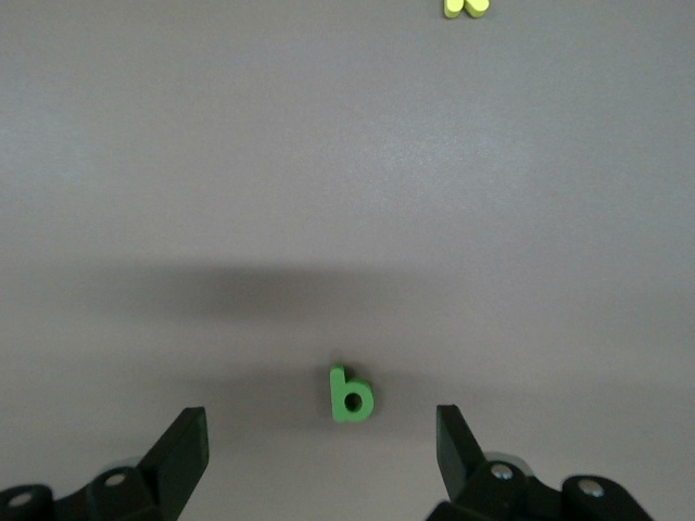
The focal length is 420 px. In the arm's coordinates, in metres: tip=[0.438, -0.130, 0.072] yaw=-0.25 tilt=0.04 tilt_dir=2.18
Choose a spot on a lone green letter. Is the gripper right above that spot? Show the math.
Lone green letter: at (352, 393)
Going straight down, the gripper lands at: (334, 352)
Error right in the picture ≈ 0.011 m
Error up in the picture ≈ -0.022 m
Picture right, in the arm's axes = (cos(yaw), sin(yaw)) = (cos(-0.25), sin(-0.25)) = (0.969, -0.247)
Picture up, in the arm's axes = (-sin(yaw), cos(yaw)) = (0.247, 0.969)
Move = error right × picture right + error up × picture up = 0.011 × (0.969, -0.247) + (-0.022) × (0.247, 0.969) = (0.005, -0.024) m
Target = tip + move = (0.438, -0.130) + (0.005, -0.024) = (0.443, -0.154) m
Length of the move = √(0.005² + (-0.024)²) = 0.025 m
Lined up (within 0.02 m)? 0.025 ≥ 0.02, so no
